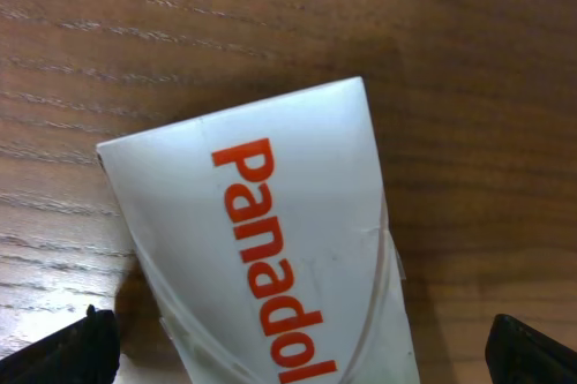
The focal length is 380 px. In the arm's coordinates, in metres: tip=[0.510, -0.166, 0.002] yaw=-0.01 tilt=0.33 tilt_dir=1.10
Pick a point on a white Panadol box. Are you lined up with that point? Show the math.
White Panadol box: at (247, 183)
Going straight down, the gripper lands at: (300, 343)
Gap right in the picture: about -0.012 m
Gap up in the picture: about 0.042 m
Picture right, in the arm's axes = (cos(yaw), sin(yaw)) = (cos(-0.01), sin(-0.01)) = (1.000, -0.010)
Picture up, in the arm's axes = (-sin(yaw), cos(yaw)) = (0.010, 1.000)
Move = gap right * picture right + gap up * picture up = -0.012 * (1.000, -0.010) + 0.042 * (0.010, 1.000) = (-0.012, 0.042) m
Goal = tip + move = (0.510, -0.166) + (-0.012, 0.042) = (0.498, -0.124) m
Length of the move = sqrt((-0.012)^2 + 0.042^2) = 0.044 m
Lined up (within 0.02 m)? 0.044 >= 0.02, so no
